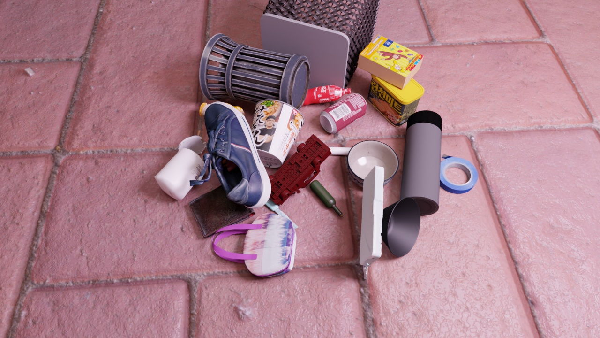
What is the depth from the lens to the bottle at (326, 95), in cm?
109.5
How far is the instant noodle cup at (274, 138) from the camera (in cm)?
100.3
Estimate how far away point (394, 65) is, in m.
1.020
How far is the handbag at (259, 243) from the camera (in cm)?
88.5
